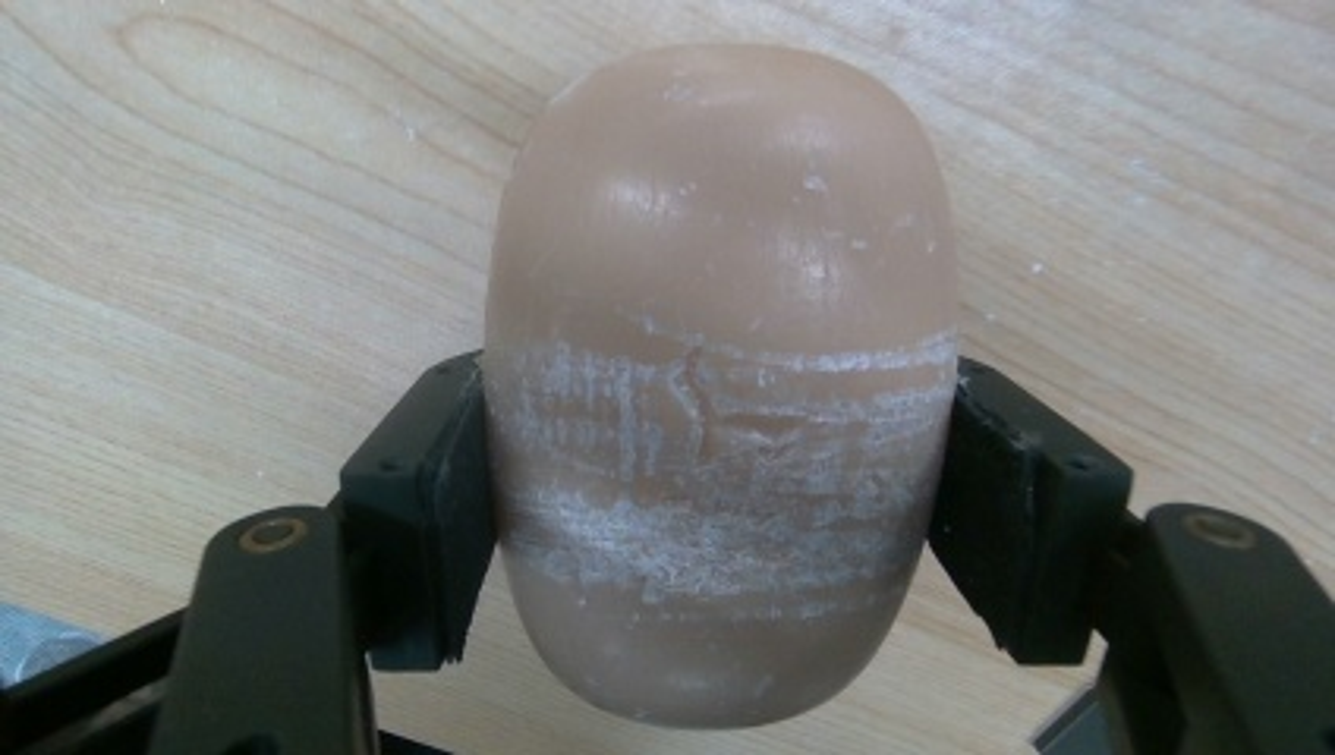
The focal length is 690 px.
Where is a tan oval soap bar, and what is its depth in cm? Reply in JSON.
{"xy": [719, 357], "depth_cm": 6.7}
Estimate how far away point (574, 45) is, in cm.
10.5
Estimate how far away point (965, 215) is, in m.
0.11
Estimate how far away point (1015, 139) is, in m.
0.11
